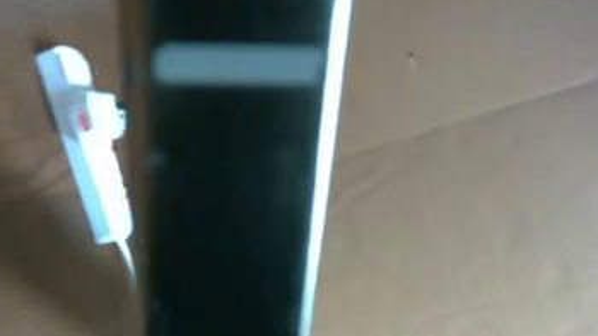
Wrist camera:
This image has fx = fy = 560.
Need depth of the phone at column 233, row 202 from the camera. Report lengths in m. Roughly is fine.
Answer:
It's 0.05 meters away.
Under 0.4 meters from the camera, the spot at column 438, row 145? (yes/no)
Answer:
No.
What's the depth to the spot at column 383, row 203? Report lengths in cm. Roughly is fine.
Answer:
Maybe 94 centimeters.
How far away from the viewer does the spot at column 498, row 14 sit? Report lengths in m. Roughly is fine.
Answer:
The spot at column 498, row 14 sits about 0.89 meters away.
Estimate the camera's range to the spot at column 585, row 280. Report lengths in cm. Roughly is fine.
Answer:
It's about 89 centimeters away.
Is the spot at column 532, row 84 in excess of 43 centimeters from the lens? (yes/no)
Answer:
Yes.
